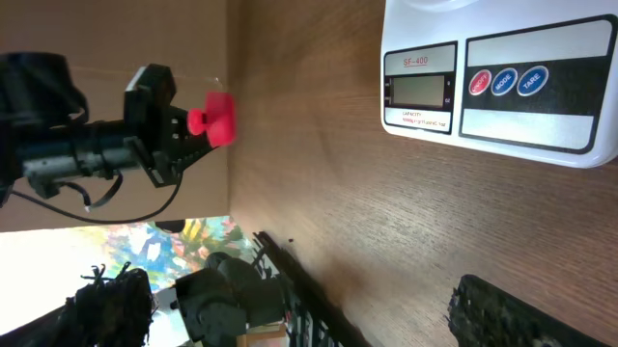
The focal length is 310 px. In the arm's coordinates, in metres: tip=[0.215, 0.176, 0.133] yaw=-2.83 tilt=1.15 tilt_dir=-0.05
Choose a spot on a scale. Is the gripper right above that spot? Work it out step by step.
Scale: pixel (498, 73)
Where the gripper would land: (568, 232)
Offset right in the image: about -0.027 m
Offset up in the image: about 0.082 m
Image right, in the arm's axes = (cos(yaw), sin(yaw)) = (cos(-2.83), sin(-2.83)) = (-0.952, -0.307)
Image up, in the arm's axes = (-sin(yaw), cos(yaw)) = (0.307, -0.952)
Move = offset right * image right + offset up * image up = -0.027 * (-0.952, -0.307) + 0.082 * (0.307, -0.952) = (0.051, -0.070) m
Target = tip + move = (0.215, 0.176) + (0.051, -0.070) = (0.266, 0.106) m
Length of the move = sqrt(0.051^2 + (-0.070)^2) = 0.087 m
Lined up (within 0.02 m)? 0.087 >= 0.02, so no
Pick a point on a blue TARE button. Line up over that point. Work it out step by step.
Blue TARE button: pixel (535, 77)
Where the gripper would land: (568, 232)
Offset right in the image: about -0.009 m
Offset up in the image: about 0.076 m
Image right, in the arm's axes = (cos(yaw), sin(yaw)) = (cos(-2.83), sin(-2.83)) = (-0.952, -0.307)
Image up, in the arm's axes = (-sin(yaw), cos(yaw)) = (0.307, -0.952)
Move = offset right * image right + offset up * image up = -0.009 * (-0.952, -0.307) + 0.076 * (0.307, -0.952) = (0.032, -0.070) m
Target = tip + move = (0.215, 0.176) + (0.032, -0.070) = (0.247, 0.106) m
Length of the move = sqrt(0.032^2 + (-0.070)^2) = 0.077 m
Lined up already (within 0.02 m)? 0.077 >= 0.02, so no
